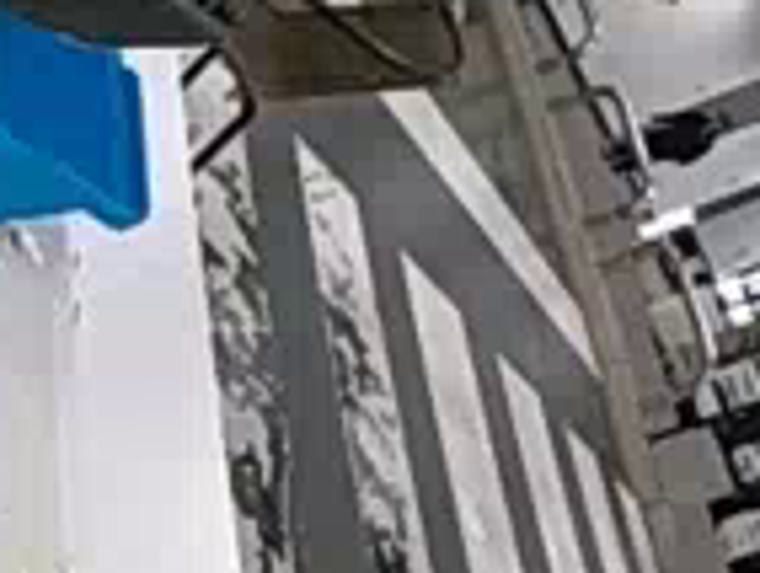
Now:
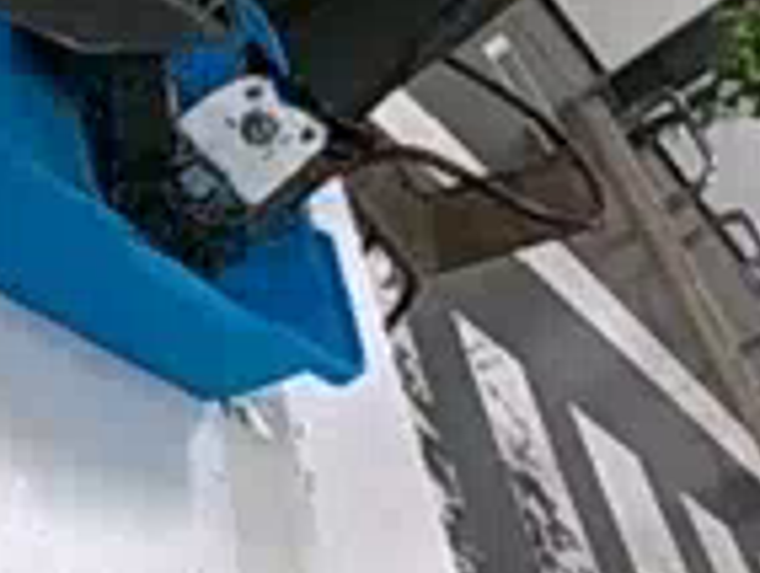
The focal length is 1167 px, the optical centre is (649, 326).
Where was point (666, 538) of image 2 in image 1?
[474, 397]
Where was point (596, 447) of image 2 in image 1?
[420, 296]
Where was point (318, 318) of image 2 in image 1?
[104, 155]
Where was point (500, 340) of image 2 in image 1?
[339, 173]
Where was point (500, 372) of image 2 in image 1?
[333, 206]
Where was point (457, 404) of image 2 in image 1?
[283, 231]
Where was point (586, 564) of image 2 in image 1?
[387, 411]
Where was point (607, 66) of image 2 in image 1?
out of view
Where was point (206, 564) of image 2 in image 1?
out of view
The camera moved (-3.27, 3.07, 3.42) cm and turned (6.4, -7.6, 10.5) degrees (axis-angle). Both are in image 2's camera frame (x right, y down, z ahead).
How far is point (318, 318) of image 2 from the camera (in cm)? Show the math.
Same point in image 1: (104, 155)
Lens distortion: small
Corrected for the turn = (104, 155) rotated by (-6.4, 7.6, -10.5) degrees = (275, 374)
Disparity in y = 374 - 318 = 56 px
Pixels from centre = 374 - 326 = 48 px
Depth = (focal length · move down - pixels from centre · move ahead) / disparity = (1167 · 3.07 - 48 · 3.42) / 56 = (3582.69 - 164.16) / 56 = 3418.53 / 56 = 61.0 cm
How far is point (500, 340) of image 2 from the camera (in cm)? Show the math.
Same point in image 1: (339, 173)
Lens distortion: small
Corrected for the turn = (339, 173) rotated by (-6.4, 7.6, -10.5) degrees = (491, 349)
Disparity in x = 491 - 500 = -9 px, too small to triangulate
Depth ≈ 385.2 cm
